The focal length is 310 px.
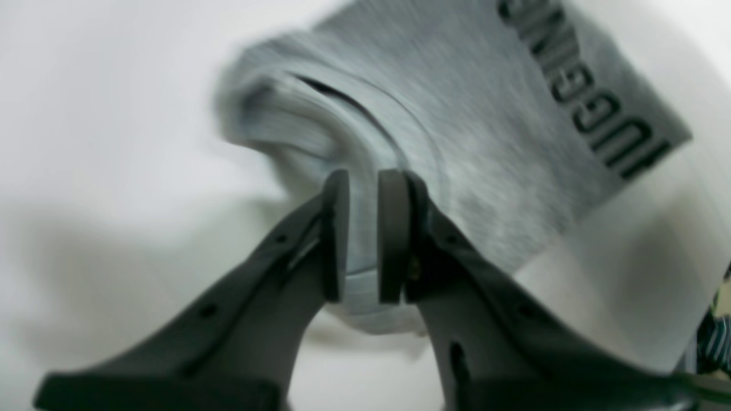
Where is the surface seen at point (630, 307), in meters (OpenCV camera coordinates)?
(0.165, 0.063, 0.195)

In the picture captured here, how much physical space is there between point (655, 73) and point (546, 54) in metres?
0.10

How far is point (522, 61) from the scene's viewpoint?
7.95 inches

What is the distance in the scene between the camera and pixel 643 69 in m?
0.23

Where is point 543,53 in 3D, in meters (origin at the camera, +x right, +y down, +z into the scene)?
(0.113, -0.102, 0.202)

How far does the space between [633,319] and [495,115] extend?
15.6 cm

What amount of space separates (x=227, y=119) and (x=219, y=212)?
0.06m

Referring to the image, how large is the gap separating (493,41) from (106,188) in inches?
10.19

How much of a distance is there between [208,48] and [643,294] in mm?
328

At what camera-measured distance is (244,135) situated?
19.6 centimetres

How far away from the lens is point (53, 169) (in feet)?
0.60

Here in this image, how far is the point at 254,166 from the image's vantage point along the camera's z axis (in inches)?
7.60

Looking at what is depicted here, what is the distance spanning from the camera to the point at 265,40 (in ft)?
0.68

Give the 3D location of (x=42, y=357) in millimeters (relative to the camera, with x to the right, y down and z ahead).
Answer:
(-179, 81, 165)

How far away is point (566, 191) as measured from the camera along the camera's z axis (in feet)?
0.63

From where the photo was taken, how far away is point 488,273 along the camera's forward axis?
70 millimetres

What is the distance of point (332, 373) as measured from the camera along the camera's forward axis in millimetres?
176

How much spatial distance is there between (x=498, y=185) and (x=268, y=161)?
0.470 feet
